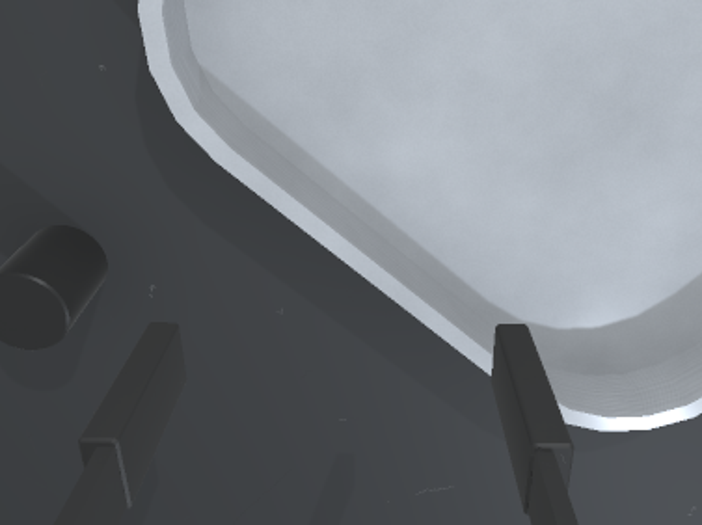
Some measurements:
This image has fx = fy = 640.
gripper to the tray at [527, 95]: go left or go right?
right
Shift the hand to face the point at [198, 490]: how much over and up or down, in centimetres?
left 7.5 and down 15.5
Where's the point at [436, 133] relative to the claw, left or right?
right
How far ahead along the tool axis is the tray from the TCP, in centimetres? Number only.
9.6
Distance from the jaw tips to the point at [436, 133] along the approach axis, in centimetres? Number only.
9.6
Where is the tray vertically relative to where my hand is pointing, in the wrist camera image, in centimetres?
up 3.8
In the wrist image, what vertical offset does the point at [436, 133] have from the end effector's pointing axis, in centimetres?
up 2.5
